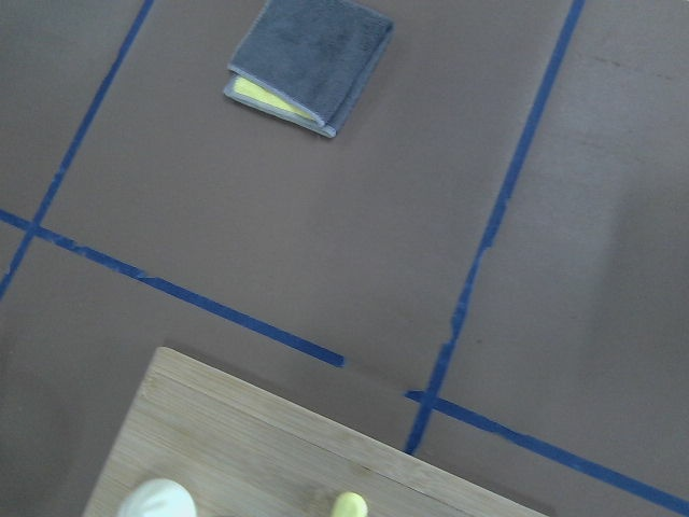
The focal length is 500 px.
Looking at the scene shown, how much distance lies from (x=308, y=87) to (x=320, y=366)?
245 mm

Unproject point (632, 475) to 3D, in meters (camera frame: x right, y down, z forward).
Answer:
(0.205, 0.156, 0.354)

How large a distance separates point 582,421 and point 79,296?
0.433 metres

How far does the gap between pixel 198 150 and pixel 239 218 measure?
8.1cm

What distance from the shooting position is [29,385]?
1.439 feet

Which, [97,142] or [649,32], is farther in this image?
[97,142]

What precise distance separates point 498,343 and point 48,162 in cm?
45.0

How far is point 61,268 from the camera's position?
459 mm

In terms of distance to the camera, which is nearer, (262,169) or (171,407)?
(171,407)

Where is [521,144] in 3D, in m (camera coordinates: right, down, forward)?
(0.149, -0.095, 0.421)

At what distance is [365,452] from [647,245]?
0.888ft

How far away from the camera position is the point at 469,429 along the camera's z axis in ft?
1.236

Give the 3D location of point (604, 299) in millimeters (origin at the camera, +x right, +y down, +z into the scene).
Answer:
(200, 33, 384)

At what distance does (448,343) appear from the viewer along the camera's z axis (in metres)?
0.393

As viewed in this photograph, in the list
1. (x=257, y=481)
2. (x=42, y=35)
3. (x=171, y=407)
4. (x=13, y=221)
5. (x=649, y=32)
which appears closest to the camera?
(x=257, y=481)

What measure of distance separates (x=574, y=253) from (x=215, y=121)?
33.7 centimetres

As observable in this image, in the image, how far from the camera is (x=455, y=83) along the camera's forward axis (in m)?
0.443

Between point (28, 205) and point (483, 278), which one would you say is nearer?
point (483, 278)

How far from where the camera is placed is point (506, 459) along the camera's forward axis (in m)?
0.368

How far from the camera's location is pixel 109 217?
46.3cm

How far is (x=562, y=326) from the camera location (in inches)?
15.11

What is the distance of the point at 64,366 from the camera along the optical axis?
43.8 centimetres

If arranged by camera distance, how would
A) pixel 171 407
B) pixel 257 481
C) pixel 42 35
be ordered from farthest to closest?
1. pixel 42 35
2. pixel 171 407
3. pixel 257 481
